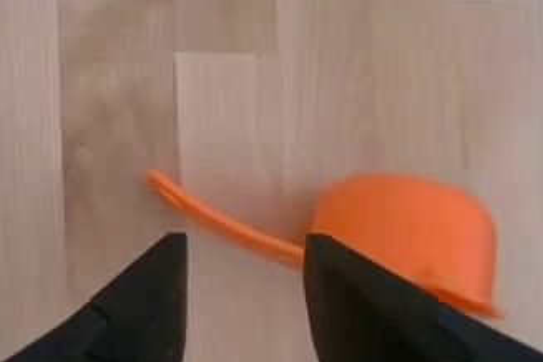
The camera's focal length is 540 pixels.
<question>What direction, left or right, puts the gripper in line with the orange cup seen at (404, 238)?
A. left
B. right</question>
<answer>B. right</answer>
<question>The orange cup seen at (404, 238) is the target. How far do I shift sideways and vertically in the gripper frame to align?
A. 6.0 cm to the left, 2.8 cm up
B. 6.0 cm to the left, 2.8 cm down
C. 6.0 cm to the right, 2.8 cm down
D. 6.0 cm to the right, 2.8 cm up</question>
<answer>C. 6.0 cm to the right, 2.8 cm down</answer>
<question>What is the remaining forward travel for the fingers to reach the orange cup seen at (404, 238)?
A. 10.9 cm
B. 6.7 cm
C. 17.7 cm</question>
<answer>B. 6.7 cm</answer>
